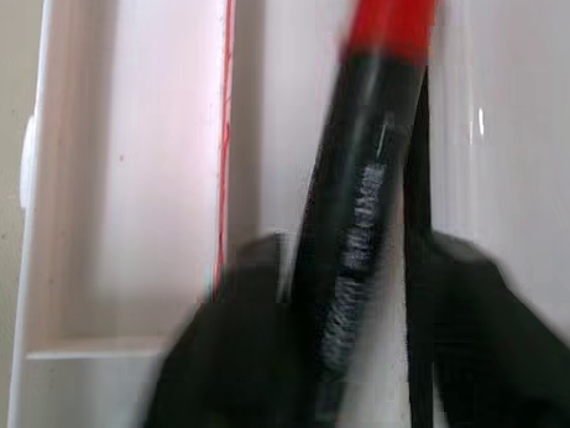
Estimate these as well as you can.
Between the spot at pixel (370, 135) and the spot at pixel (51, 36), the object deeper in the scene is the spot at pixel (51, 36).
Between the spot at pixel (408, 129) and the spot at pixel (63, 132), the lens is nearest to the spot at pixel (408, 129).
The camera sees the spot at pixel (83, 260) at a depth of twelve centimetres.
